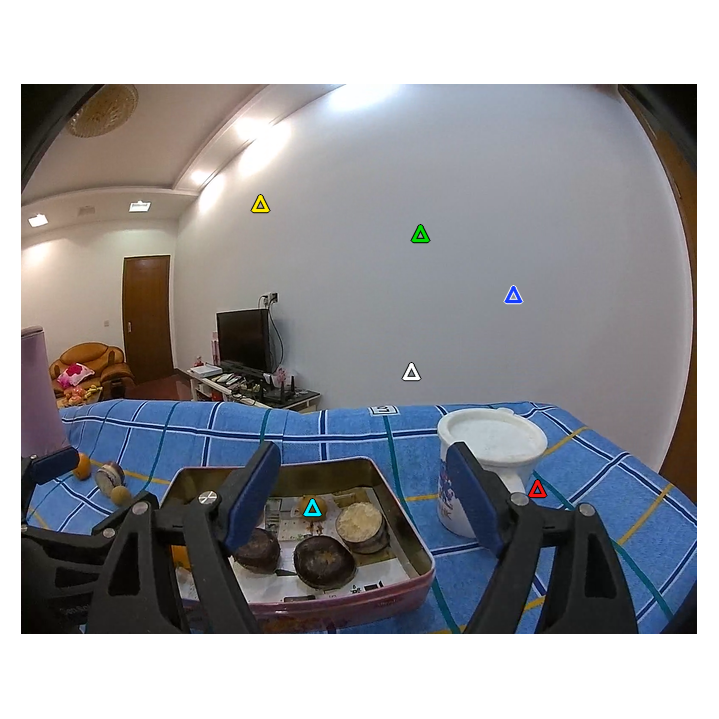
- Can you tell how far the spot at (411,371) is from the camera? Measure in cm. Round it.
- Around 125 cm.
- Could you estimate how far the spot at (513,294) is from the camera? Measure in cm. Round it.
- 90 cm from the camera.
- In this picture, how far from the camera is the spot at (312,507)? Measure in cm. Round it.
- Depth: 21 cm.
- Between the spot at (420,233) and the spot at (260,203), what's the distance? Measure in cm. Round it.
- My estimate is 150 cm.
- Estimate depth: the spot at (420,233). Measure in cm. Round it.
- Roughly 108 cm.
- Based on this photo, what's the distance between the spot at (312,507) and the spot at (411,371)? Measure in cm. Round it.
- Close to 109 cm.
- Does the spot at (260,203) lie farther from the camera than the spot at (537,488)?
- yes
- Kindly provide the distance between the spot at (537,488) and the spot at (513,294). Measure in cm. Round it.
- Approximately 94 cm.
